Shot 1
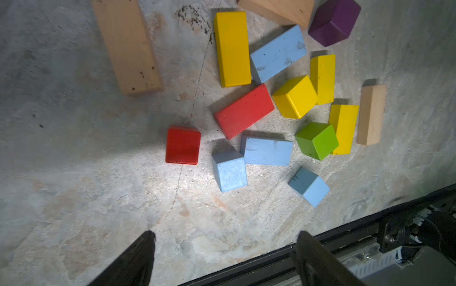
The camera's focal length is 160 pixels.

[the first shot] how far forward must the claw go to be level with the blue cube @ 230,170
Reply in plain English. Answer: It's 2.8 inches.
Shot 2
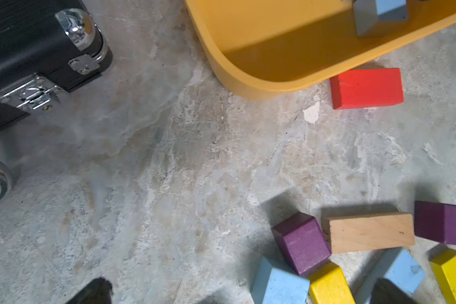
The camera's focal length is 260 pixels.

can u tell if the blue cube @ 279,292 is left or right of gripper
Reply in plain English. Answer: I'm going with right.
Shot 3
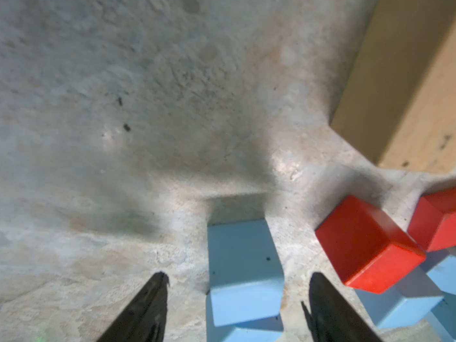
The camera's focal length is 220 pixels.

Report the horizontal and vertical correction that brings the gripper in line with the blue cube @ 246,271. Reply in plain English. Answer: Adjust 0.1 inches to the right and 0.3 inches up.
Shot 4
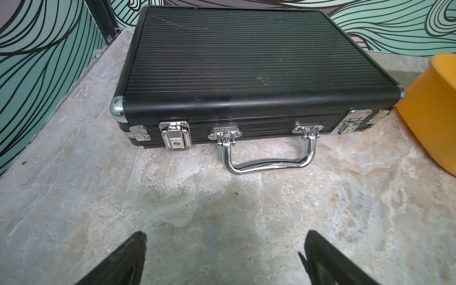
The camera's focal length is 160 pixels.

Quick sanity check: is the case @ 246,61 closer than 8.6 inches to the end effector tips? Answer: Yes.
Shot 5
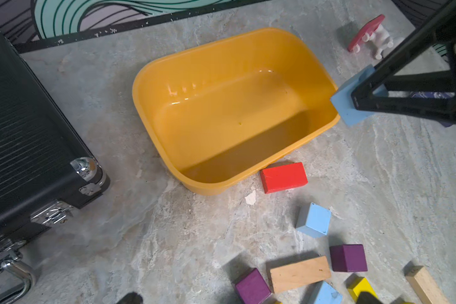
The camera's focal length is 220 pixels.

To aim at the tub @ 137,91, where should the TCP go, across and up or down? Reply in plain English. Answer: Correction is 4.8 inches to the left and 2.4 inches up.
